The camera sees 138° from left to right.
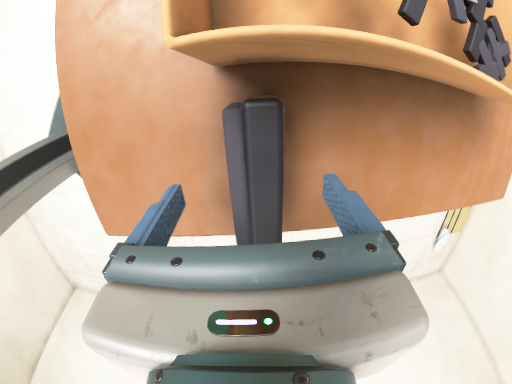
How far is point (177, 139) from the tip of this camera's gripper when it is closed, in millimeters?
95

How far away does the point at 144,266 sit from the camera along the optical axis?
6.8 centimetres

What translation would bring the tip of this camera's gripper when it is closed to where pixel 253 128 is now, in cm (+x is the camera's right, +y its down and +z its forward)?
(0.1, -4.2, -2.2)

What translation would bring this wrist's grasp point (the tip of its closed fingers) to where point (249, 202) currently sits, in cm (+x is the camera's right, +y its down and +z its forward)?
(-0.2, 1.0, 0.8)

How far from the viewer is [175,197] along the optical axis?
148 mm

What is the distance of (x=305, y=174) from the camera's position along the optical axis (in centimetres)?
21.5

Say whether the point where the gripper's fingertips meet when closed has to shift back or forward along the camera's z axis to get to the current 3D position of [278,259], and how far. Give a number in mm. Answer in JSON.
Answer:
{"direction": "back", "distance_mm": 94}

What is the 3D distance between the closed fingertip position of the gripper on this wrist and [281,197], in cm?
2.5

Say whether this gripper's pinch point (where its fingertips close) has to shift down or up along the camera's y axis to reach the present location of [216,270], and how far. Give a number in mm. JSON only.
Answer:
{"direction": "down", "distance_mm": 28}

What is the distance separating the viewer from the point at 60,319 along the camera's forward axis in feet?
4.034

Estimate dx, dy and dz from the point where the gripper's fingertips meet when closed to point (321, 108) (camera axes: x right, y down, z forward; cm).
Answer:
(6.4, -7.6, 1.9)

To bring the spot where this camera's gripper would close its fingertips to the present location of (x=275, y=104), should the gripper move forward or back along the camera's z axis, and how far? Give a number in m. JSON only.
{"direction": "back", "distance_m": 0.030}

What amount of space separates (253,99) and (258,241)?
0.121m

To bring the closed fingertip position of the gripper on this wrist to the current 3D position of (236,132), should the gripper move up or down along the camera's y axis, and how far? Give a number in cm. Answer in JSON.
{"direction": "up", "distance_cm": 4.0}

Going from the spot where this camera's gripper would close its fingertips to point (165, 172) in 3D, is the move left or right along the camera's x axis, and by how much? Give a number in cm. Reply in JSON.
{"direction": "left", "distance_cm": 9.4}

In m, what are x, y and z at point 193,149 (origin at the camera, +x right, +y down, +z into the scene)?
(-0.062, -0.042, 0.201)

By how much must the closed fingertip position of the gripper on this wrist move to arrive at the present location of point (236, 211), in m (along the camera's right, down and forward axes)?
(-0.014, 0.018, 0.015)

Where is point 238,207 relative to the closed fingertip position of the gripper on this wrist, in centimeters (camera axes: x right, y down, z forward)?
(-1.2, 1.4, 1.2)

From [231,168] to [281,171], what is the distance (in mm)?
38

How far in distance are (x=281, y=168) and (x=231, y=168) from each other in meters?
0.038
